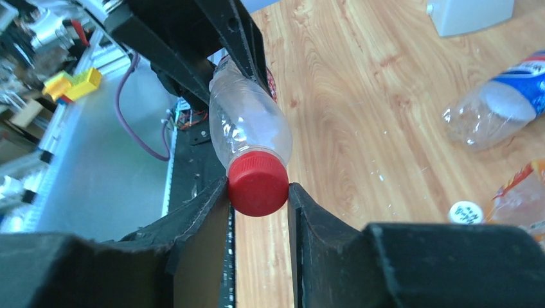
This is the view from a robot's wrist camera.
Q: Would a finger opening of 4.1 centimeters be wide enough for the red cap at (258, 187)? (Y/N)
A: Y
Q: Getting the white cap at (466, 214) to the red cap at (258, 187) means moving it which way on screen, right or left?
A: left
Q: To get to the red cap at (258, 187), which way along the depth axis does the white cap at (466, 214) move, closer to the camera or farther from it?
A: closer
